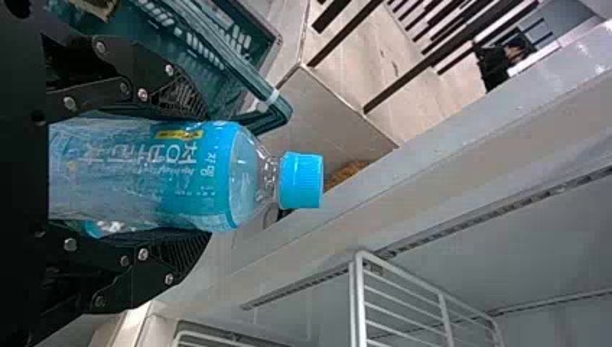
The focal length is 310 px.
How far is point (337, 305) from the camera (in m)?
0.491
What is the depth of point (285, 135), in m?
1.225
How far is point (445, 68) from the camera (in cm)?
291.1
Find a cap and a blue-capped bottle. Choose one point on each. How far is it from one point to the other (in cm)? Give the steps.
Cap: pixel (300, 180), depth ~ 18.5 cm
Blue-capped bottle: pixel (145, 169), depth ~ 17.1 cm
Difference across the image ~ 8.5 cm
Depth difference = 18.5 - 17.1 = 1.4 cm
Straight-line distance = sqrt(difference across the image**2 + depth difference**2) = sqrt(8.5**2 + 1.4**2) = 8.6 cm
